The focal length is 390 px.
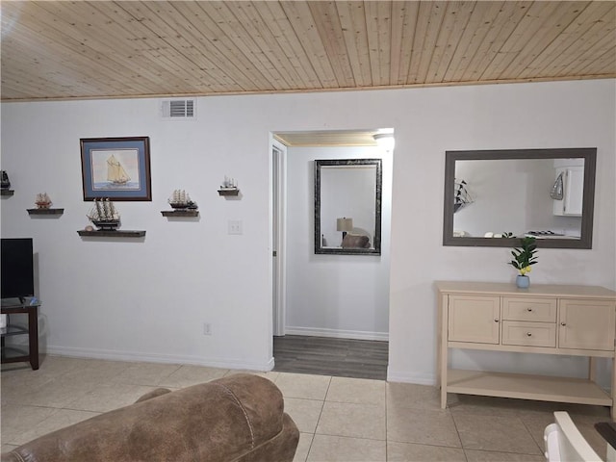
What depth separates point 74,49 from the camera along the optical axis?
241 centimetres

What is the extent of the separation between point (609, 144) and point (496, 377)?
189 centimetres

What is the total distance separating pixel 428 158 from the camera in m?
3.08

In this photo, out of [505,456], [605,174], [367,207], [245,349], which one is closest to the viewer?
[505,456]

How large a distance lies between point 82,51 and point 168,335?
7.66 ft

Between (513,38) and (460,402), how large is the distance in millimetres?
2410

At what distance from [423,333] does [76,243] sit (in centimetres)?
317

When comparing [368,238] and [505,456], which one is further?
[368,238]

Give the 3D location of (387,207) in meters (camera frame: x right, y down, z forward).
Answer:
(0.86, -0.25, 4.23)

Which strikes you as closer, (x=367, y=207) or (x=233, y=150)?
(x=233, y=150)

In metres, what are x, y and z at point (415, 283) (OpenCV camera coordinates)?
(0.86, 0.42, 3.16)

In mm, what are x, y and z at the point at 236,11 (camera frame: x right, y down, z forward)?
(-345, -1057, 1887)

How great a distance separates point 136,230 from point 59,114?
4.18 ft

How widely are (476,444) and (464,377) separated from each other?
61 cm

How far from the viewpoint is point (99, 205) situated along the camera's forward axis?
346cm

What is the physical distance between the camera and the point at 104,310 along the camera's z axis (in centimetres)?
362

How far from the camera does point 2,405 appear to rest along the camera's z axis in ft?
9.09

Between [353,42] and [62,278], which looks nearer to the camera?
[353,42]

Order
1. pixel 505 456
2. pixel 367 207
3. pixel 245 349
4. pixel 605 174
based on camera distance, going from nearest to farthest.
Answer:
pixel 505 456, pixel 605 174, pixel 245 349, pixel 367 207

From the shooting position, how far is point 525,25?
2.01 metres

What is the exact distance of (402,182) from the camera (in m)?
3.13

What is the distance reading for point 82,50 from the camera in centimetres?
242

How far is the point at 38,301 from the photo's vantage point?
3.40 metres
